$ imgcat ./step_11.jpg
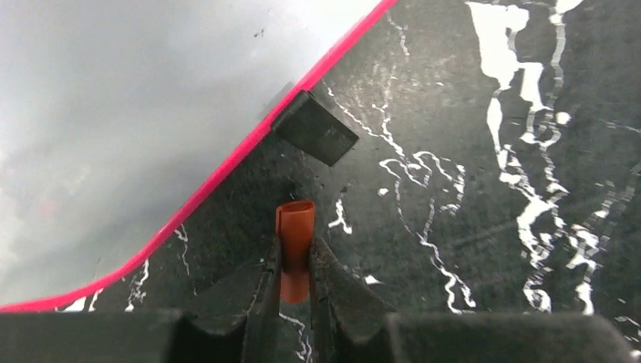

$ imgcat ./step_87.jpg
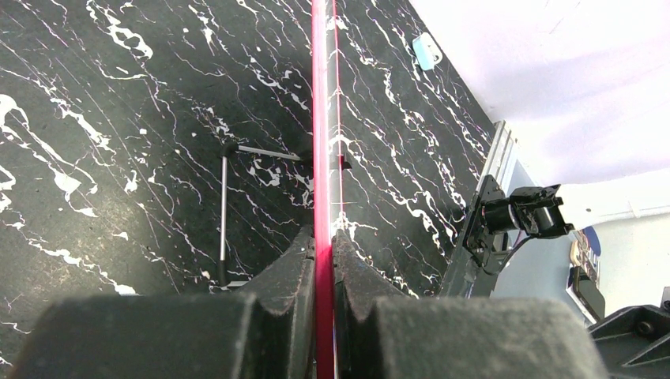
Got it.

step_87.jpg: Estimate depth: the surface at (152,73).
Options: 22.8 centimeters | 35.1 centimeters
35.1 centimeters
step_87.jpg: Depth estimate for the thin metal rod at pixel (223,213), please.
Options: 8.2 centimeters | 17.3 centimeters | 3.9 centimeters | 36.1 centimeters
36.1 centimeters
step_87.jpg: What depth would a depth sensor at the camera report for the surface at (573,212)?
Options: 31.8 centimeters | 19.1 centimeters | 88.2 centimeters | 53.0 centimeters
53.0 centimeters
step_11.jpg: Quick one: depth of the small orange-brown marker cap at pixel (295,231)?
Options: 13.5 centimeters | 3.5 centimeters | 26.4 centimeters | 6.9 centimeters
13.5 centimeters
